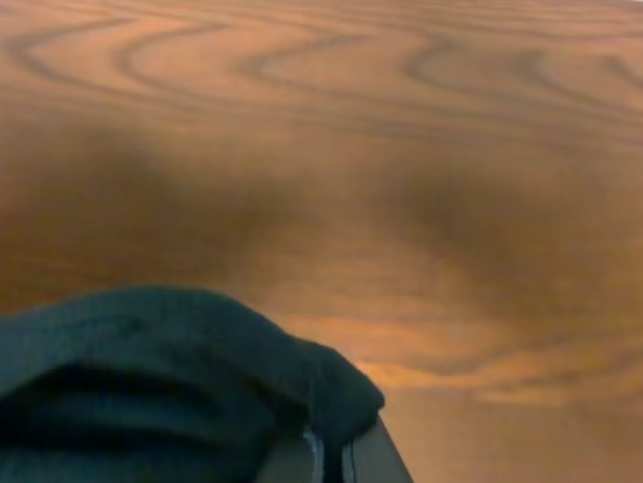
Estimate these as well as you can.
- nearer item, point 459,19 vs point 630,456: Point 630,456.
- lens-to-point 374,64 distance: 46cm.
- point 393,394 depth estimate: 37cm.
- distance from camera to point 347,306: 39cm.
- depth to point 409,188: 42cm.
